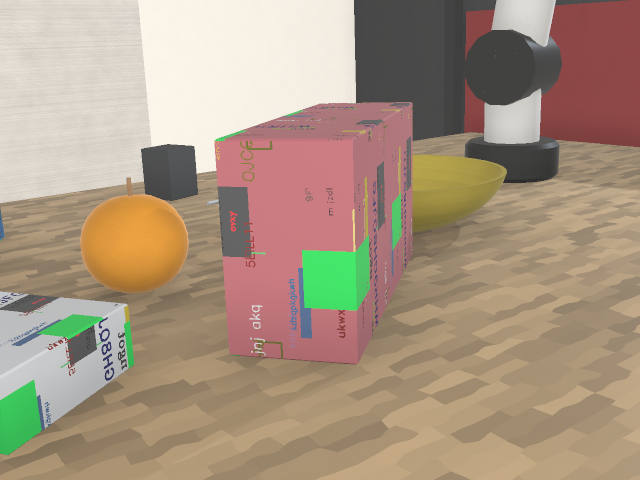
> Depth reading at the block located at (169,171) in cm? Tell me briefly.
About 67 centimeters from the camera.
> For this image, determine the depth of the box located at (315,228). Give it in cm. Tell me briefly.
The box located at (315,228) sits about 31 centimeters away.
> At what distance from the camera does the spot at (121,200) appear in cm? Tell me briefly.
The camera is 41 centimeters from the spot at (121,200).
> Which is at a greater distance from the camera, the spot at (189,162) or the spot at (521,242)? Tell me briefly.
The spot at (189,162) sits farther back.
